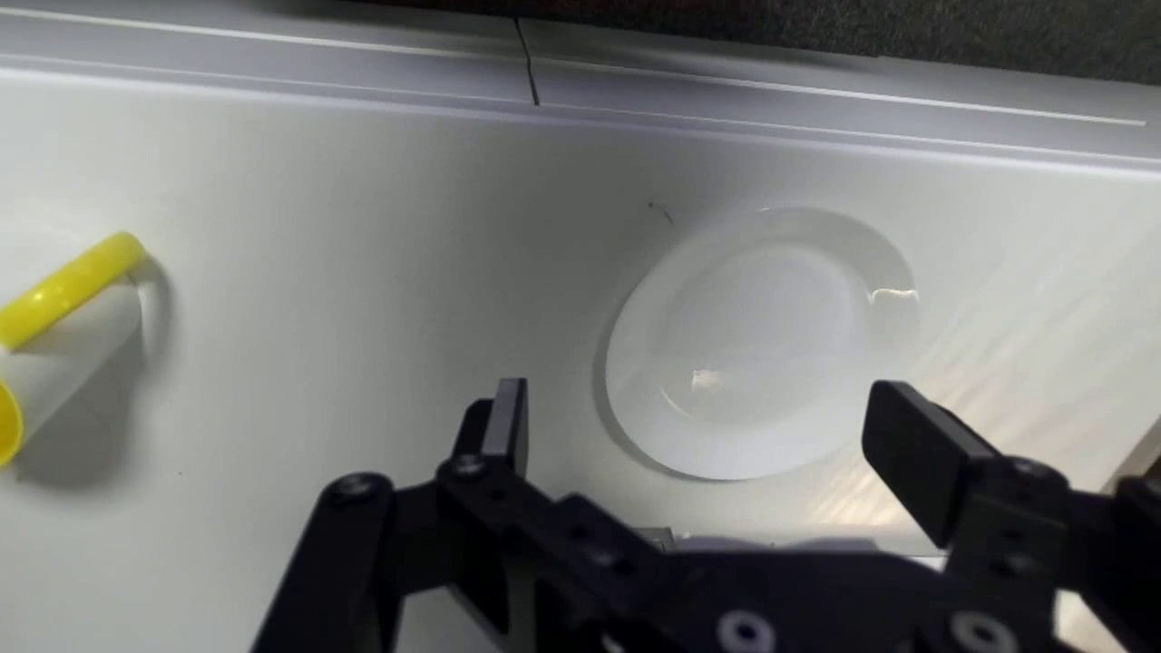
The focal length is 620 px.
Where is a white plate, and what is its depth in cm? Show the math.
Position in the image: (767, 320)
Endpoints: (686, 473), (825, 212)
Span in pixels = sqrt((825 - 686)^2 + (473 - 212)^2) = 296 px
Actual span: about 18.6 cm
Distance = focal length * actual span / span in pixels = 620 * 18.6 / 296 = 39.0 cm
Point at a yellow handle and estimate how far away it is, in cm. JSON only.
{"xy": [114, 255], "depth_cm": 27.6}
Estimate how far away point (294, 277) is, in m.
0.332
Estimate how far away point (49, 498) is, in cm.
39.0
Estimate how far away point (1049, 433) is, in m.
0.441
